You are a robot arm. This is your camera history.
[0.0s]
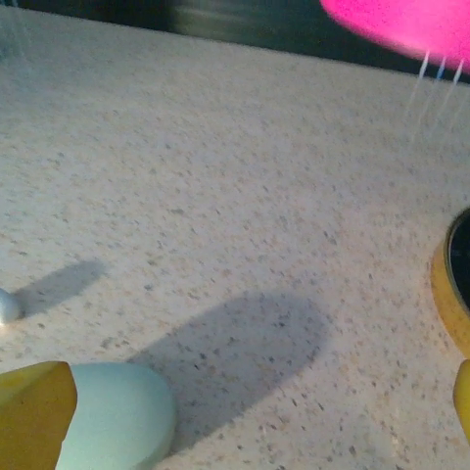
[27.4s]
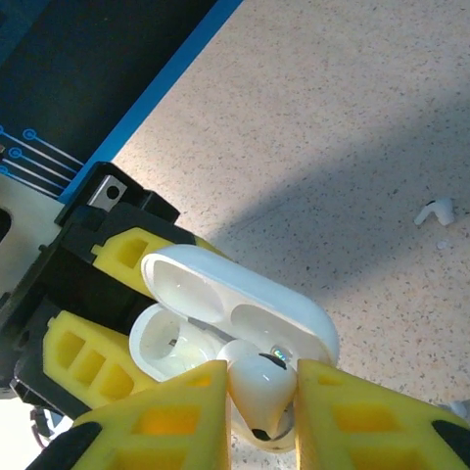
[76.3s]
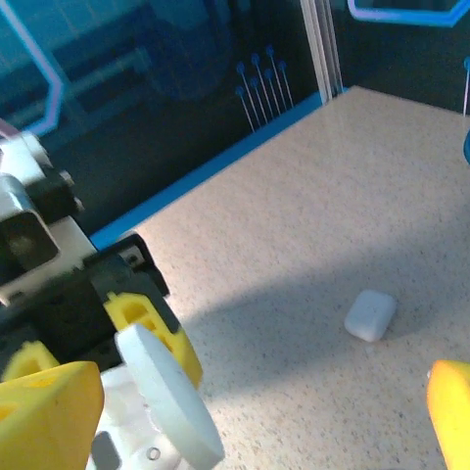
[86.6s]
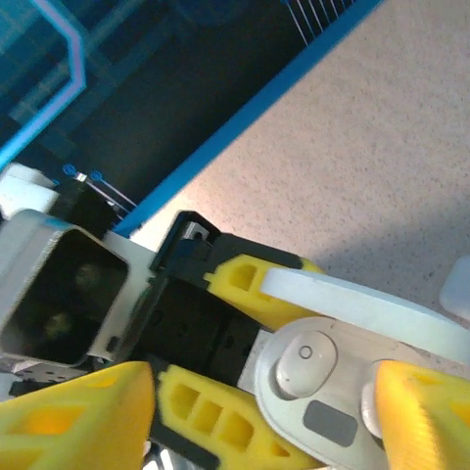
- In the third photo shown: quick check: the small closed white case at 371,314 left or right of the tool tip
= right
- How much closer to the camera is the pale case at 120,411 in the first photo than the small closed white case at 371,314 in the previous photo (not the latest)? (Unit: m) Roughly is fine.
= 0.27
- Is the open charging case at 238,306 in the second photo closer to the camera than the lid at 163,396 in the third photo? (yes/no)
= Yes.
